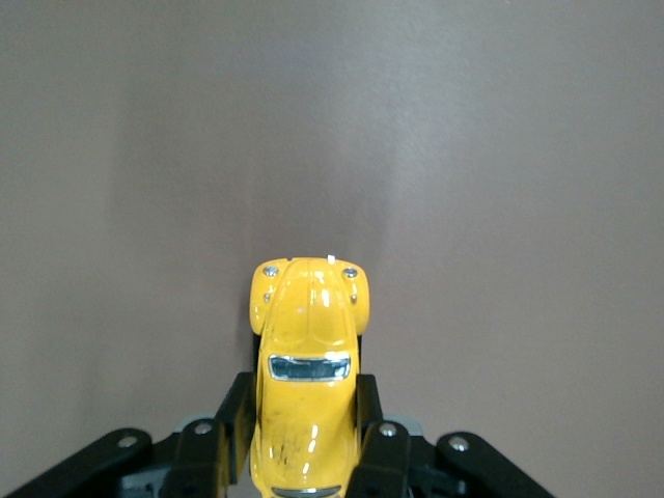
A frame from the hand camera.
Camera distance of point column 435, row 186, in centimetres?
21.1 cm.
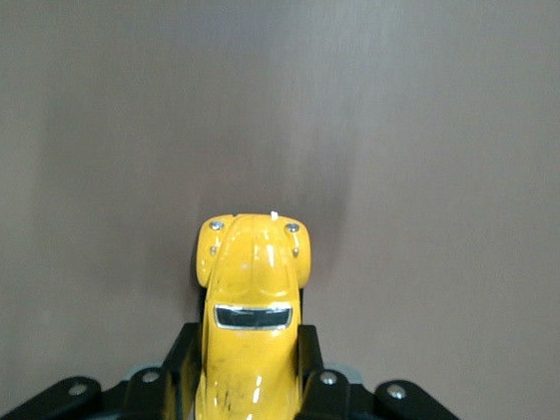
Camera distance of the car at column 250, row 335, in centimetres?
13.8 cm.
